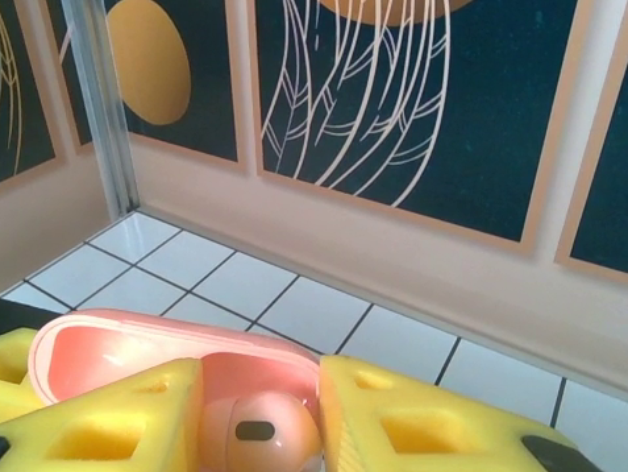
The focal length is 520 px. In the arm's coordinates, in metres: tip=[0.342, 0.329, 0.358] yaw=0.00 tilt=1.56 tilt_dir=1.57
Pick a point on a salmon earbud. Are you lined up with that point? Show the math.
Salmon earbud: pixel (254, 435)
Going straight down, the gripper lands at: (262, 384)
Gap right in the picture: about -0.001 m
Gap up in the picture: about -0.010 m
Picture right, in the arm's axes = (cos(yaw), sin(yaw)) = (cos(0.00), sin(0.00)) = (1.000, 0.000)
Picture up, in the arm's axes = (-sin(yaw), cos(yaw)) = (0.000, 1.000)
Move = gap right * picture right + gap up * picture up = -0.001 * (1.000, 0.000) + (-0.010) * (0.000, 1.000) = (-0.001, -0.010) m
New position = tip + move = (0.342, 0.329) + (-0.001, -0.010) = (0.341, 0.319) m
Distance to move = sqrt((-0.001)^2 + (-0.010)^2) = 0.010 m
Lined up (within 0.02 m)? 0.010 < 0.02, so yes
